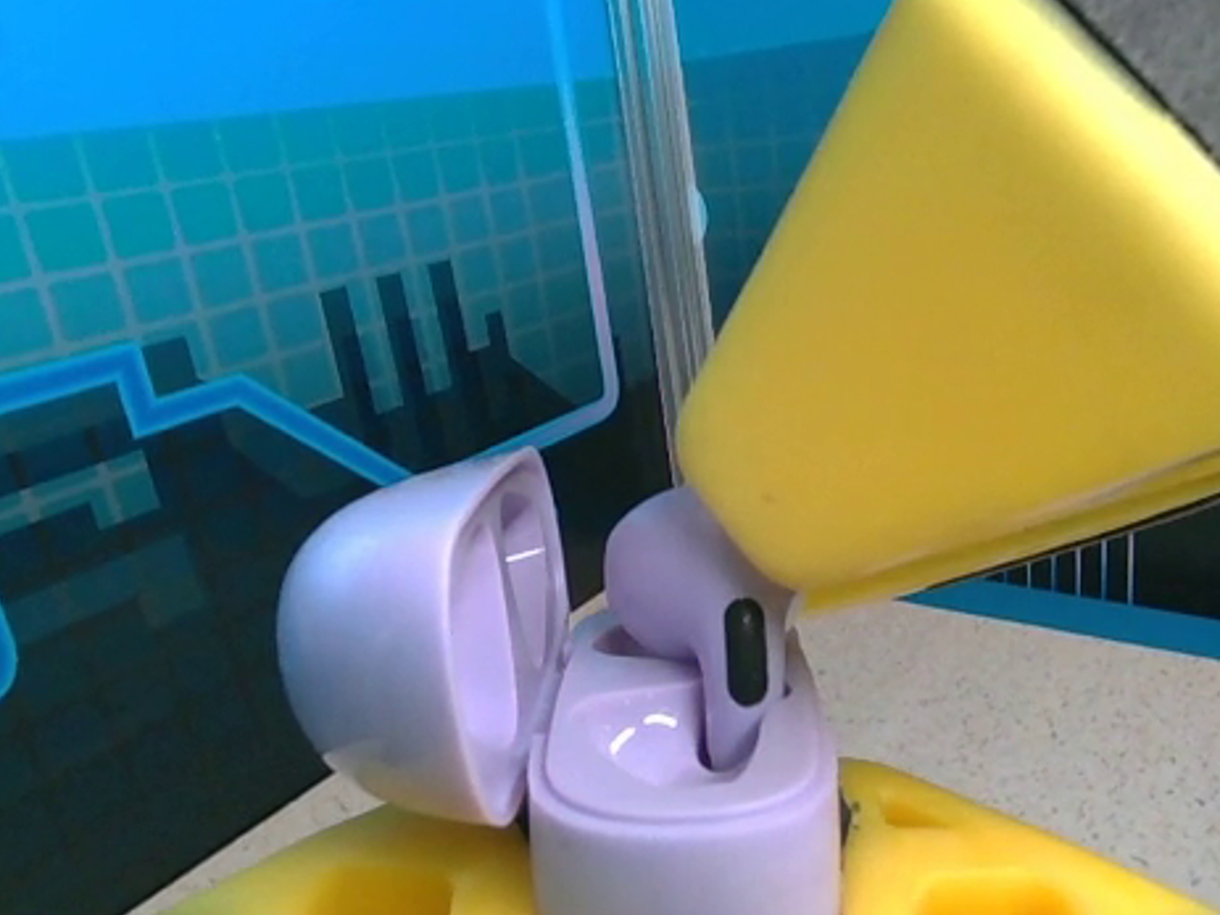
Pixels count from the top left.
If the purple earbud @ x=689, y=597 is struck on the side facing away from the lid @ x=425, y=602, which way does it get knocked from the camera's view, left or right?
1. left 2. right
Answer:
1.
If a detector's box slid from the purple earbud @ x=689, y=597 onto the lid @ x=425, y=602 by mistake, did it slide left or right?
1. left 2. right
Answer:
1.
